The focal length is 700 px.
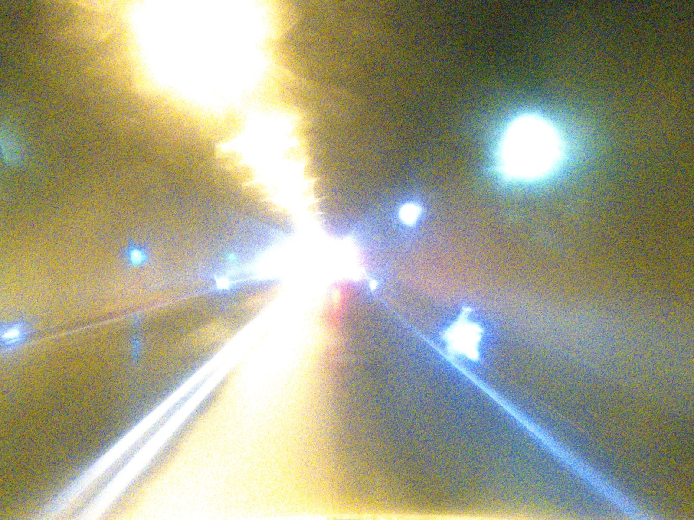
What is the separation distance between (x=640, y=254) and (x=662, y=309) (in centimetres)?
74

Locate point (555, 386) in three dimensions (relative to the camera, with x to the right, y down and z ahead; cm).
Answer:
(227, 132, 764)

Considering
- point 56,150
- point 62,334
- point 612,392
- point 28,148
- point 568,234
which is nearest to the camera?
point 612,392

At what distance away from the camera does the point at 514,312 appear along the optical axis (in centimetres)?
1327

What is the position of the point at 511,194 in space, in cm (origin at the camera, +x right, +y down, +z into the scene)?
(331, -126, 1412)

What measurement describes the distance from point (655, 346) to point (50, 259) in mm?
14028

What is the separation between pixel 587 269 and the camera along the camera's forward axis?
10008 millimetres

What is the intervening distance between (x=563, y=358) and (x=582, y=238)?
1654mm

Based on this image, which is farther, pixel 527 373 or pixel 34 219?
pixel 34 219

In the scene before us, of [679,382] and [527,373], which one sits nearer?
[679,382]

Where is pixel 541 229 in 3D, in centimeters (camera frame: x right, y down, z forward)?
(337, -51, 1211)

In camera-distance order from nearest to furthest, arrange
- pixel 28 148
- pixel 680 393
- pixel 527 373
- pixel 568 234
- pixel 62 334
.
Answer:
1. pixel 680 393
2. pixel 527 373
3. pixel 568 234
4. pixel 62 334
5. pixel 28 148

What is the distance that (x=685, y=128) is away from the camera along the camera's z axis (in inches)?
276

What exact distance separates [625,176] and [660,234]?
1.14 metres

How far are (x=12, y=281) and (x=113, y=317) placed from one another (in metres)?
2.57

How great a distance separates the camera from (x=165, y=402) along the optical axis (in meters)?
7.31

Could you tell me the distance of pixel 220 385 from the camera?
8278 mm

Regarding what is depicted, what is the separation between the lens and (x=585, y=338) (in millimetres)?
9498

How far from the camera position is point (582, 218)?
1015 cm

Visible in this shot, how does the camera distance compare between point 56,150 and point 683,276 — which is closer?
point 683,276

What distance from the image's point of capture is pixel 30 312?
15.5 m

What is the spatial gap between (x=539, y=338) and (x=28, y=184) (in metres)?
11.4

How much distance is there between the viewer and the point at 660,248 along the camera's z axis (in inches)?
304
